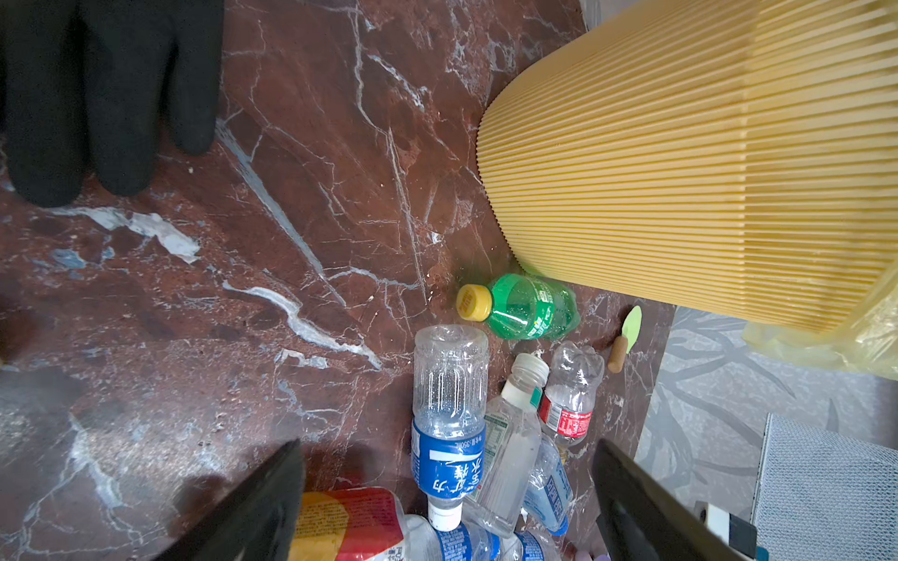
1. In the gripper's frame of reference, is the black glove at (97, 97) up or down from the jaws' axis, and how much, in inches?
Up 3.7 inches.
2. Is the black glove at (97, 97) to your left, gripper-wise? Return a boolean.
True
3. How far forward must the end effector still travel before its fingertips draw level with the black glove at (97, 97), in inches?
Roughly 3.9 inches.
